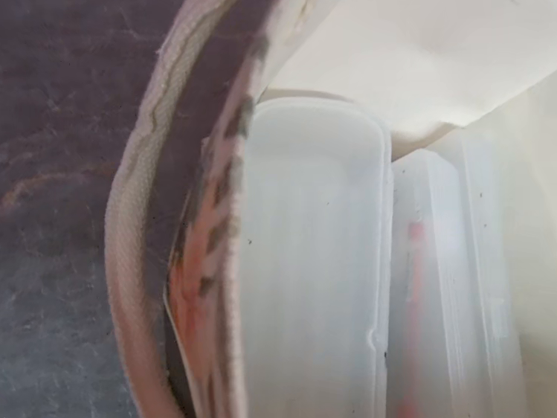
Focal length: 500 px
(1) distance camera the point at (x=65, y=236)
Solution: 345mm
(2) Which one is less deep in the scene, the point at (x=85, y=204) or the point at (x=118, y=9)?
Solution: the point at (x=85, y=204)
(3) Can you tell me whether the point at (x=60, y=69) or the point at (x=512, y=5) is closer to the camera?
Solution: the point at (x=512, y=5)
